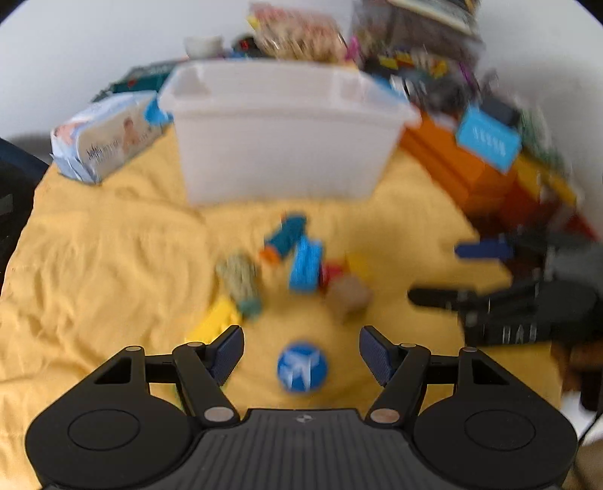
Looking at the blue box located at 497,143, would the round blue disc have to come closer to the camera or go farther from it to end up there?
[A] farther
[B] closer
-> [A] farther
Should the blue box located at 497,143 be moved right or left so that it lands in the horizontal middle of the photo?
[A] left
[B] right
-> [A] left
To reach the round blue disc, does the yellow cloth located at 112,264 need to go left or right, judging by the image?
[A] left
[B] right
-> [B] right
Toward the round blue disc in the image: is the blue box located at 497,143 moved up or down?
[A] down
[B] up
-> [A] down
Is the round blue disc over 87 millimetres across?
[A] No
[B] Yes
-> [A] No
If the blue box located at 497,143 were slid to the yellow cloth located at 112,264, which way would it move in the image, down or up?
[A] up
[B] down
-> [B] down
